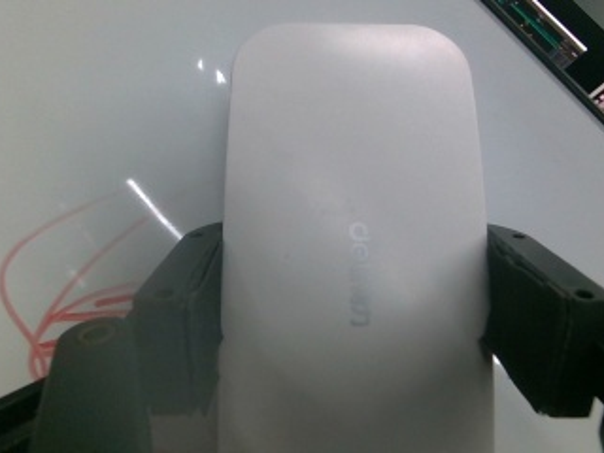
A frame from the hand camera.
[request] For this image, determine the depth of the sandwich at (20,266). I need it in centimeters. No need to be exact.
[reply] no sandwich in view
[request] From this vantage point, how far off is the eraser at (353,248) (centimeters)? No need to be exact.
[reply] 9 cm
